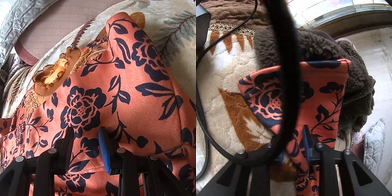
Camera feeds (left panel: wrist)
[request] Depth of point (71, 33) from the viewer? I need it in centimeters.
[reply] about 35.0 cm
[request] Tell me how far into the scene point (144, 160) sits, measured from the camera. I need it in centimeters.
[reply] about 7.0 cm
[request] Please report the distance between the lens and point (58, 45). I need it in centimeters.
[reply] about 33.3 cm
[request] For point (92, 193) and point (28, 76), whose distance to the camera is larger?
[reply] point (28, 76)
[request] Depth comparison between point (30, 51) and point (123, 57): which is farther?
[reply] point (30, 51)
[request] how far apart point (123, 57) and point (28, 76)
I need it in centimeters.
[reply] about 42.7 cm
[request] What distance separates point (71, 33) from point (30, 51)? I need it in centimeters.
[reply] about 22.1 cm
